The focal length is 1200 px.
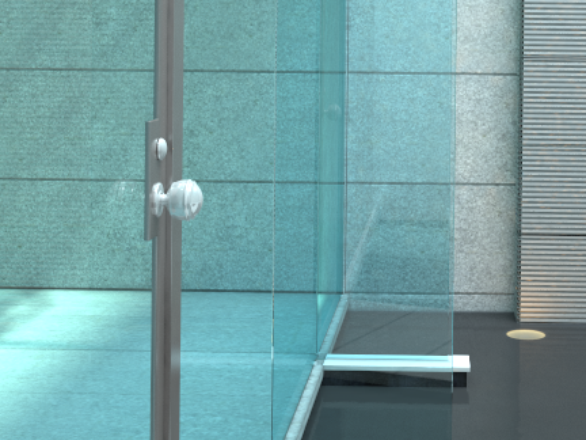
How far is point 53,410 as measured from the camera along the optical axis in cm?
116

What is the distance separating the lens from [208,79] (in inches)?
70.8

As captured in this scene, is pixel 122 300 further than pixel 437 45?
No

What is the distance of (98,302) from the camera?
4.21 feet

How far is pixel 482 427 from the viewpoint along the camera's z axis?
10.2 ft

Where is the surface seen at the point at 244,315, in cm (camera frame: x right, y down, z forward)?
(-8, 17, 222)

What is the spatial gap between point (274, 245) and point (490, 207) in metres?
1.97

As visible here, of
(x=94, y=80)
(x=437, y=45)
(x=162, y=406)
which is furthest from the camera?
(x=437, y=45)

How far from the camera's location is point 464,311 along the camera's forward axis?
4.44 m

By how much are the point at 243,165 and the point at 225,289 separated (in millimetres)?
249

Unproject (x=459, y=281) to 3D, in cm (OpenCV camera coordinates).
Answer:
(61, 23, 444)

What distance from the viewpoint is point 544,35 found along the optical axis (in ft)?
13.5

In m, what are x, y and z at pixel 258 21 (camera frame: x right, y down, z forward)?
(-0.07, -0.37, 2.27)

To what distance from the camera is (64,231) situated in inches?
45.6

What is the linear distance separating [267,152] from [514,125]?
82.1 inches

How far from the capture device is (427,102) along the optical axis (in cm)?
249

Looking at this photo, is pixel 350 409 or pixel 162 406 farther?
pixel 350 409

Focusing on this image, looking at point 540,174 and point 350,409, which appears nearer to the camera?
point 350,409

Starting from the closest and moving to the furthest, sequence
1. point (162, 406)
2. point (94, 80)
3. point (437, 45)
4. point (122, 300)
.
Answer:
point (94, 80), point (122, 300), point (162, 406), point (437, 45)

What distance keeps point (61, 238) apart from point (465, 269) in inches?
134

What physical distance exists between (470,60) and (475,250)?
2.29 feet

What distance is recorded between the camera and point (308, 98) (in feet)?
8.27

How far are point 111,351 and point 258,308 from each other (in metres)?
1.05
